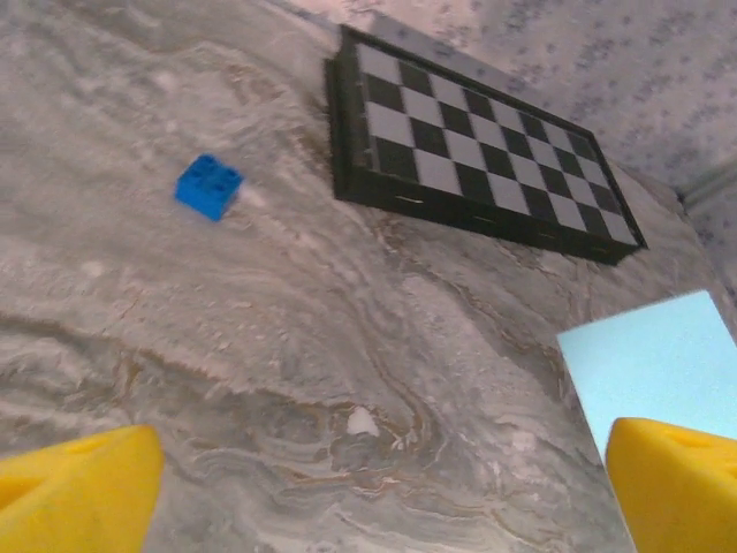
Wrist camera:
- Could you check which is nearer to the camera, pixel (328, 98) or the paper? It may not be in the frame, in which case answer "None".
- the paper
- Along the viewing direction, how far away is pixel (176, 492)?
- roughly 21.7 cm
- Report the depth value at pixel (570, 92).
- roughly 60.1 cm
